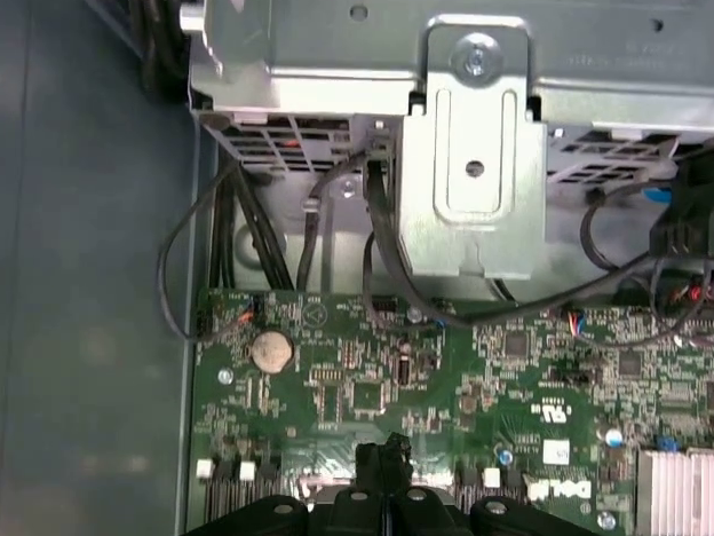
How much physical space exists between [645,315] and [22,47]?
0.270 m

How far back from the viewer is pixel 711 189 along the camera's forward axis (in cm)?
16.5

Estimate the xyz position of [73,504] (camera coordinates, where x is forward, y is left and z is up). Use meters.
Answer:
(0.136, 0.087, -0.072)

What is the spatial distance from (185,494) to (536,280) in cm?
21.3

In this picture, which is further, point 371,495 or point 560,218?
point 560,218

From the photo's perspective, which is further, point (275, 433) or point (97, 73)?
point (275, 433)

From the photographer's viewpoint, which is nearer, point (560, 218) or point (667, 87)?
point (667, 87)

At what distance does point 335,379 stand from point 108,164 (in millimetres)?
142

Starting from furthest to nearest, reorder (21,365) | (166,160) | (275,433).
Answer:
(275,433) > (166,160) > (21,365)

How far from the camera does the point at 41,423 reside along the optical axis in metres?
0.118

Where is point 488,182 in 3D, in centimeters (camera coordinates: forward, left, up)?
(15.1, -4.3, 2.8)

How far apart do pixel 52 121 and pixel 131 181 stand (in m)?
0.048

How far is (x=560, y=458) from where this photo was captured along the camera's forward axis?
228mm

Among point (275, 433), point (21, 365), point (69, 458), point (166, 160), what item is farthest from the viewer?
point (275, 433)

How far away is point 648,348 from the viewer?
9.08 inches

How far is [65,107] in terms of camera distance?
0.120m

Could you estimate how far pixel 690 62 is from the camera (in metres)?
0.151

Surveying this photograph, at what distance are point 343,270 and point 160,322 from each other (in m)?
0.096

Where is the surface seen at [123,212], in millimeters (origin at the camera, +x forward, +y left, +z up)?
(158, 82, 19)

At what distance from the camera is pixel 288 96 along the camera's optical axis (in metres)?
0.154

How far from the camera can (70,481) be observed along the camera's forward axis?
0.438 feet

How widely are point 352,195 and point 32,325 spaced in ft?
0.540

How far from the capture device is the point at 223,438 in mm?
228
